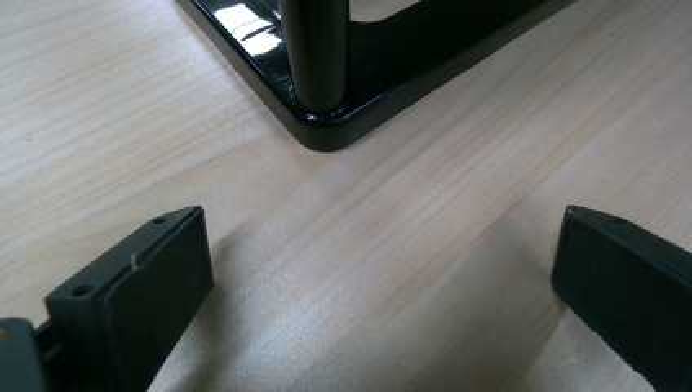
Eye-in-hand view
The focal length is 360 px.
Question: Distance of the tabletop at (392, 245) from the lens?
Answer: 10.2 cm

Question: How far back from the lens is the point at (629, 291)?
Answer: 6.6 cm

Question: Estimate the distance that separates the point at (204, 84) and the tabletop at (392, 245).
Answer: 8.9 cm

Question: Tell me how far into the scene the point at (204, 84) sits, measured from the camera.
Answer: 12.8 cm

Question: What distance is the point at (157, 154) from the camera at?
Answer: 11.5 cm

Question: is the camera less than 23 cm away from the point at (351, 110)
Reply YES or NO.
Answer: YES

